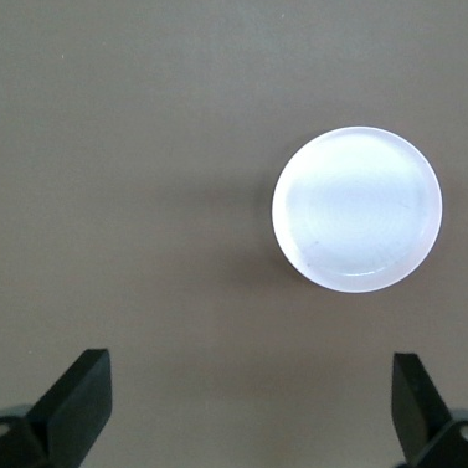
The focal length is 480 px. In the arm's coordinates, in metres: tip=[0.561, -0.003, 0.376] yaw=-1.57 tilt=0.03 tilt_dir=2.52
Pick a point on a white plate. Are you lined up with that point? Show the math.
White plate: pixel (356, 196)
Spot straight below the gripper: (279, 198)
Gap right in the picture ≈ 0.087 m
Gap up in the picture ≈ -0.002 m
Picture right, in the arm's axes = (cos(yaw), sin(yaw)) = (cos(-1.57), sin(-1.57)) = (0.001, -1.000)
Picture up, in the arm's axes = (-sin(yaw), cos(yaw)) = (1.000, 0.001)
Move = gap right · picture right + gap up · picture up = 0.087 · (0.001, -1.000) + (-0.002) · (1.000, 0.001) = (-0.002, -0.087) m
Target = tip + move = (0.561, -0.003) + (-0.002, -0.087) = (0.559, -0.090) m
Length of the move = √((-0.002)² + (-0.087)²) = 0.087 m
Lined up (within 0.02 m)? 0.087 ≥ 0.02, so no
